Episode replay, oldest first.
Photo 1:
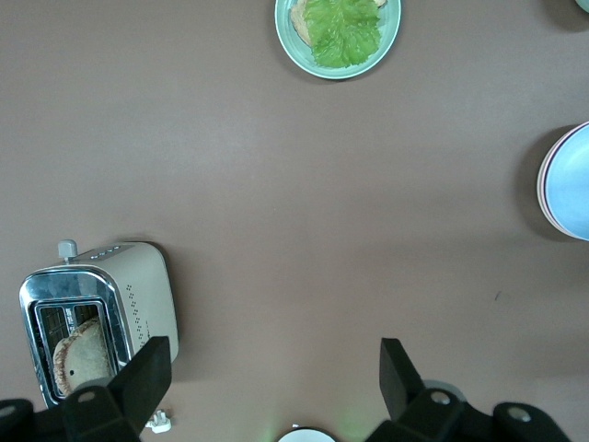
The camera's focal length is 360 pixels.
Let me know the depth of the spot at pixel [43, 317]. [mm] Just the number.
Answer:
518
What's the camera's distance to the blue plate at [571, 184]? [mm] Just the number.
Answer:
591
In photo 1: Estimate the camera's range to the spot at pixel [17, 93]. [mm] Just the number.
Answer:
633
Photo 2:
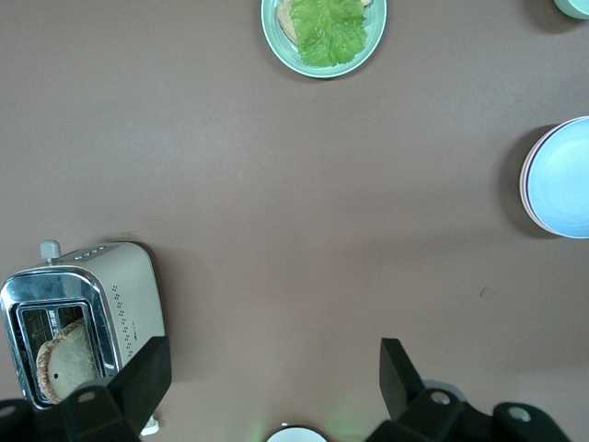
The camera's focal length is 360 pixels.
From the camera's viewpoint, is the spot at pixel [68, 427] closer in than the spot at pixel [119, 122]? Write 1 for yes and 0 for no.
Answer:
1
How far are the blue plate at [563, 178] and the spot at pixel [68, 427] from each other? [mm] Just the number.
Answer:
739
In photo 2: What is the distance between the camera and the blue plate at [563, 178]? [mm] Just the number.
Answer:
605
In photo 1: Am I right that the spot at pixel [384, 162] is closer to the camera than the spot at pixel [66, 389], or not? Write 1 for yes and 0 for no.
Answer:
0
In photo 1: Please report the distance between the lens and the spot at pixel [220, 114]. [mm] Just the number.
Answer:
620
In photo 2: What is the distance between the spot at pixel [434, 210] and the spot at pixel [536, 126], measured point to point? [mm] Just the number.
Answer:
220
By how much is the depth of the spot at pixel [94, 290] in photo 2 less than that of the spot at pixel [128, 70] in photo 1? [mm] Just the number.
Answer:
125
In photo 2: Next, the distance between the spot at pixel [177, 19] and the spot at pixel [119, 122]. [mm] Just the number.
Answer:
200
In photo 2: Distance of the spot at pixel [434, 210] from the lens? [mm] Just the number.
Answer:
638
